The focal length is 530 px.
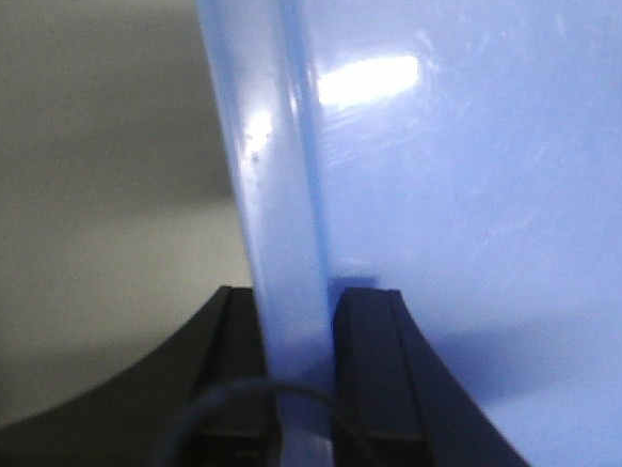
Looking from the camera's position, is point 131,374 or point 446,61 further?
point 446,61

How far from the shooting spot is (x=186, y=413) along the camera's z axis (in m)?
0.068

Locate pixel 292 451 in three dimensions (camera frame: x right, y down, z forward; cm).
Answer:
(-0.3, 3.8, 9.4)

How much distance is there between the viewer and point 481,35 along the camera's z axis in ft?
0.400

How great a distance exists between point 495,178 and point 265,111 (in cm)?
7.1

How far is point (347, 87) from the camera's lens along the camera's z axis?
0.119 meters

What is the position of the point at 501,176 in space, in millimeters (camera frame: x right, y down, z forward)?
(47, -14, 131)

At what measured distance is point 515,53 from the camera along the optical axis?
12.4cm

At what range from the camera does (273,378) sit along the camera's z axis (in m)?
0.088

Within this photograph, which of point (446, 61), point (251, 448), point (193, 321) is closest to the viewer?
point (251, 448)

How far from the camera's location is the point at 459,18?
120mm

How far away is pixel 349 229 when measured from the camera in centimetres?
13.1

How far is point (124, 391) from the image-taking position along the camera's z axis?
0.072m

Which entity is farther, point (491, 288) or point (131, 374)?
point (491, 288)

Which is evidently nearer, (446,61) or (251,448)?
(251,448)

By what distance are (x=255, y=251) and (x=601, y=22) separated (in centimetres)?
10.2

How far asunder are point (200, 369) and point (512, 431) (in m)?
0.110

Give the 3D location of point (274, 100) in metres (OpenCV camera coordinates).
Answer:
(-0.006, -0.021, 0.084)

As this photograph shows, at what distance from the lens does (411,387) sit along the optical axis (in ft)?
0.256

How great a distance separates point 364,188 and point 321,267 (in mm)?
42

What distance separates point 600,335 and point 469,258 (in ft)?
0.149

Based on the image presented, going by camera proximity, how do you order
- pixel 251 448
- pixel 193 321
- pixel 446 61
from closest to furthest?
pixel 251 448
pixel 193 321
pixel 446 61

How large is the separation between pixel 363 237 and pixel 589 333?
6.8cm
